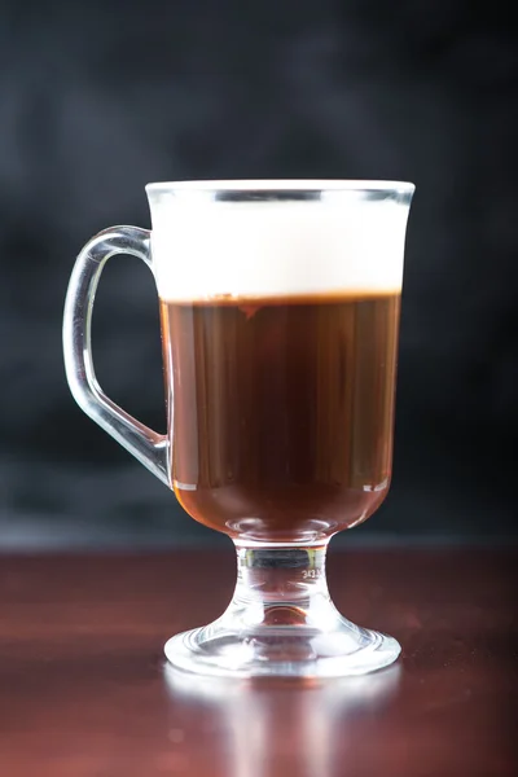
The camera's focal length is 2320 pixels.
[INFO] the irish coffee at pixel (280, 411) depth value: 65cm.
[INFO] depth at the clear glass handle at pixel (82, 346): 69cm.
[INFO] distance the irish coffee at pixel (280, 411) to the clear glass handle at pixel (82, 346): 8cm.
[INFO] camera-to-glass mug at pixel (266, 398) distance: 65cm.
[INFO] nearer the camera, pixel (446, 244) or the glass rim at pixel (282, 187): The glass rim at pixel (282, 187).
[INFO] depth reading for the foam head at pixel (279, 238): 64cm.
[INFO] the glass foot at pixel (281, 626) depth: 67cm.
